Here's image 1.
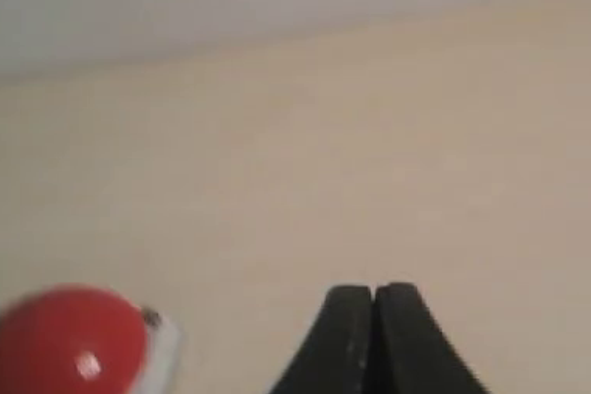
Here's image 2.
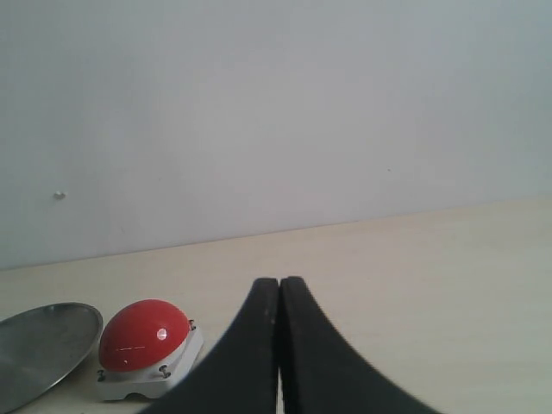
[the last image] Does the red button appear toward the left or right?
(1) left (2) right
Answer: 1
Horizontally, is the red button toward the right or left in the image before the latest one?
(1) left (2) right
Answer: 1
